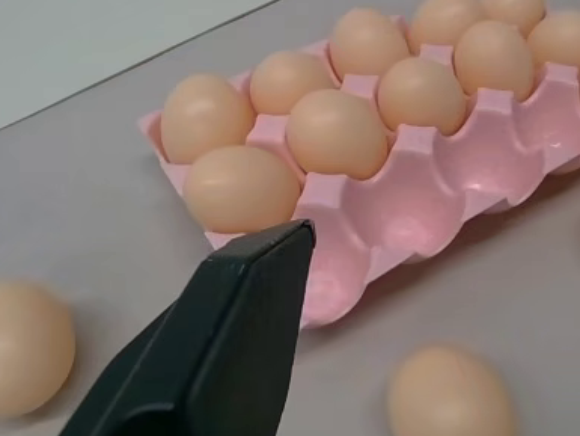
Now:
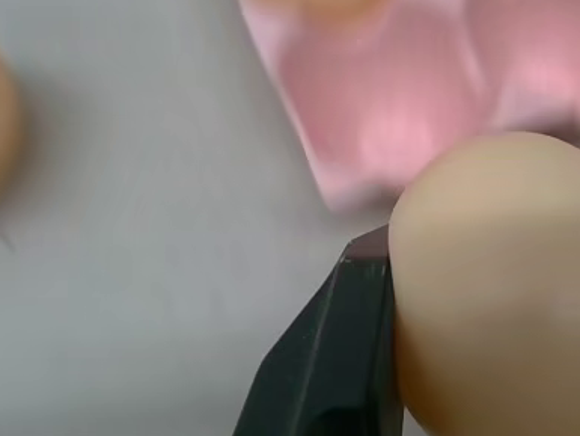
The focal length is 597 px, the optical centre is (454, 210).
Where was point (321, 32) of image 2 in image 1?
hidden
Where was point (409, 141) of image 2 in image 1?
[326, 291]
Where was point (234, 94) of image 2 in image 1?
hidden
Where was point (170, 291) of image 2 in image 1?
hidden
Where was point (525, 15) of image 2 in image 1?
[383, 197]
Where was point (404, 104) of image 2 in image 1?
[319, 269]
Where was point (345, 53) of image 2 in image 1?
hidden
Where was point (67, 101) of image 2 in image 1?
[105, 316]
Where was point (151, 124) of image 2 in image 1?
hidden
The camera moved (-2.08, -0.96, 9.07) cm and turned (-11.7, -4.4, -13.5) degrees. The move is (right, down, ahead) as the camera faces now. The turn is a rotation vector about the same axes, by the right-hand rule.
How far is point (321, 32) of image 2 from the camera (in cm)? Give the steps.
Match in image 1: hidden, so can't triangulate
Estimated depth ≈ 13.6 cm
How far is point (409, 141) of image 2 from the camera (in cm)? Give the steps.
Match in image 1: (326, 291)
Lens distortion: small
Without the rotation = (326, 291) rotated by (11.7, 4.4, 13.5) degrees = (372, 143)
Disparity in x = 372 - 409 = -37 px
Pixels from centre = 372 - 454 = -82 px
Depth = (focal length · move right - pixels from centre · move ahead) / disparity = (597 · (-2.08) - (-82) · 9.07) / (-37) = (-1241.76 - (-743.74)) / (-37) = -498.02 / (-37) = 13.5 cm
